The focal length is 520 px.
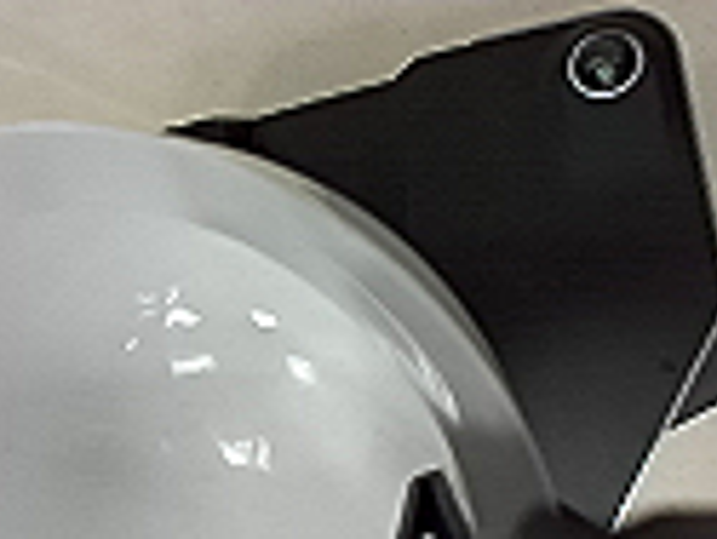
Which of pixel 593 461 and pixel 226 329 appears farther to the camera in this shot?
pixel 593 461

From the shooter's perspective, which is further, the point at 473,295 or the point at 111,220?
the point at 473,295

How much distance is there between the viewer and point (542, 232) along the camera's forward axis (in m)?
0.39

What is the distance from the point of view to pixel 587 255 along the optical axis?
371 millimetres

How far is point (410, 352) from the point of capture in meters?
0.15

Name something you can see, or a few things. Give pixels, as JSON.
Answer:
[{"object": "white bowl", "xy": [186, 358]}]

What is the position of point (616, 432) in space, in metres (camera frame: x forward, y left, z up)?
(0.344, -0.177, -0.112)

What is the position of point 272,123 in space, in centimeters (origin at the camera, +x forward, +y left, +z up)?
(60.5, 9.8, 16.9)

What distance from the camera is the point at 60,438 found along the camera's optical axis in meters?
0.18

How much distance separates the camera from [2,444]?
0.599ft

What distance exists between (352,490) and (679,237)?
0.30 metres

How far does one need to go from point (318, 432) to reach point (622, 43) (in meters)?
0.36

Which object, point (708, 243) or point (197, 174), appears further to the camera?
point (708, 243)

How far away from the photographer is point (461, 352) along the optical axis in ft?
0.47

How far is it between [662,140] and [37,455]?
1.331 ft

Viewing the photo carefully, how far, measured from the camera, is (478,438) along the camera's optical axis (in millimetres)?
151

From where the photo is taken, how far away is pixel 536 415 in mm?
368

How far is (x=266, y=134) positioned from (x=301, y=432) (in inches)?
18.93
